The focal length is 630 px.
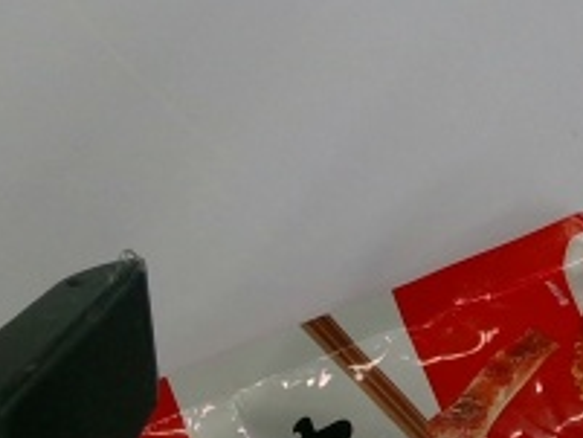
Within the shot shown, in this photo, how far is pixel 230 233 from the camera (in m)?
0.178

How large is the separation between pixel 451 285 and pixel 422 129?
0.179ft

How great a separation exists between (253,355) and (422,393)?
0.136 feet

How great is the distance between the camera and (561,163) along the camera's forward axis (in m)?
0.174

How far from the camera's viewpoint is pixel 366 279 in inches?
6.64

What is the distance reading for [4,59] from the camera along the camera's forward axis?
0.679 feet

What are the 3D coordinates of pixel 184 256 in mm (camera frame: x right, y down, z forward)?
(-29, 10, 177)

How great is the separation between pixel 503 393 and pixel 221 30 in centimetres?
13.7

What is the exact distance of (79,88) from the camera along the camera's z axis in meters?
0.200

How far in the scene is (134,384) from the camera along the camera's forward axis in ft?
0.293

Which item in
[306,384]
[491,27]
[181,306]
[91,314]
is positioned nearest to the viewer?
[91,314]

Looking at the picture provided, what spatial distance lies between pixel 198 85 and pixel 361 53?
0.050 meters

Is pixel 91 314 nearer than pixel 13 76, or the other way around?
pixel 91 314

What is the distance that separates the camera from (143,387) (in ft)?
0.303

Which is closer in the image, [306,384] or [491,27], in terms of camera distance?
[306,384]

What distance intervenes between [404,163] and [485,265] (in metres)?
0.043

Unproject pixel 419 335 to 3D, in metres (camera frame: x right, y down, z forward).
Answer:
(0.030, 0.027, 0.145)

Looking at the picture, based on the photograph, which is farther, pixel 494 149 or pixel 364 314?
pixel 494 149

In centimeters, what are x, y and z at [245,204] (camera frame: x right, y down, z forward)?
(-1.3, -0.4, 18.1)

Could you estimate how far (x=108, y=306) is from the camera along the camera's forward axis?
0.271 feet

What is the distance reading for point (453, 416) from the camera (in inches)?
5.27

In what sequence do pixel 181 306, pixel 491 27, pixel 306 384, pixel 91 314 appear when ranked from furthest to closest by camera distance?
pixel 491 27, pixel 181 306, pixel 306 384, pixel 91 314

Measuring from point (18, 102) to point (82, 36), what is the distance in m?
0.029
